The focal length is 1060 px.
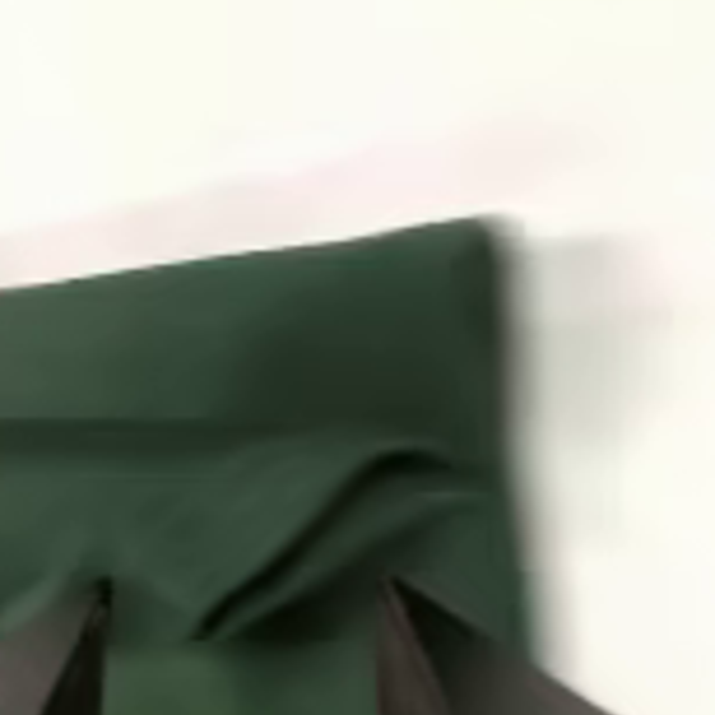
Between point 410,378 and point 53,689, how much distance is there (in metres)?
0.08

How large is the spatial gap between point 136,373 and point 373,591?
2.41 inches

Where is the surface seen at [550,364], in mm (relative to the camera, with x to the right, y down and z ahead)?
(33, 1, 186)

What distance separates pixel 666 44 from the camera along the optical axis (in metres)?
0.17

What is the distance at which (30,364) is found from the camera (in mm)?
213

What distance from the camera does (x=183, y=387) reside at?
20.0 cm

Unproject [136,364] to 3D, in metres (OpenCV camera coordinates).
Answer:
(-0.043, 0.001, 0.203)

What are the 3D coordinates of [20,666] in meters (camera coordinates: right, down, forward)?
(-0.047, 0.043, 0.143)

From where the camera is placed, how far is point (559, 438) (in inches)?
7.43

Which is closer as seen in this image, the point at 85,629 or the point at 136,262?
the point at 85,629

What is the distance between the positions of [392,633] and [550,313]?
6.0 centimetres

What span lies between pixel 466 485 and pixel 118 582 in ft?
0.24

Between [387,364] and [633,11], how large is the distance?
0.07 m

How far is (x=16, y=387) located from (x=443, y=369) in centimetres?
9.0

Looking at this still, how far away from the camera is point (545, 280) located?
183 mm

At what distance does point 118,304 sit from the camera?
20.5 cm

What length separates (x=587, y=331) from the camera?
18.2 centimetres

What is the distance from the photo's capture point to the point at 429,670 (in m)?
0.16

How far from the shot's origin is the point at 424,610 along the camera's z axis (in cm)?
17.7
